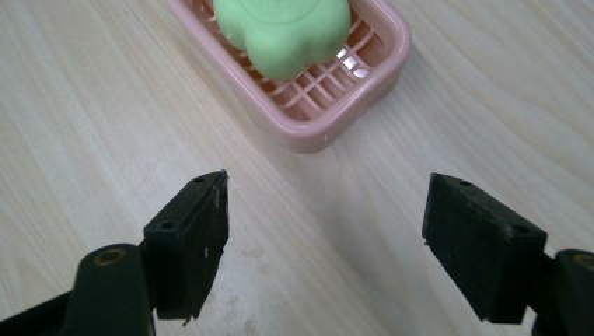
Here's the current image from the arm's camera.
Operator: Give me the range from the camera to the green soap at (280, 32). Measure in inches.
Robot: 5.3 in.
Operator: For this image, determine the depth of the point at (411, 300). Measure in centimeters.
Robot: 16.4 cm.
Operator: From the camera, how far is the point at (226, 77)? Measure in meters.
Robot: 0.160 m.
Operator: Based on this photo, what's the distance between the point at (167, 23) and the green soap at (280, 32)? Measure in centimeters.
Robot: 10.3 cm.
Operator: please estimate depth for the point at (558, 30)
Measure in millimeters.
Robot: 178 mm.
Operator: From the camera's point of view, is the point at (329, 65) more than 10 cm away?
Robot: Yes.
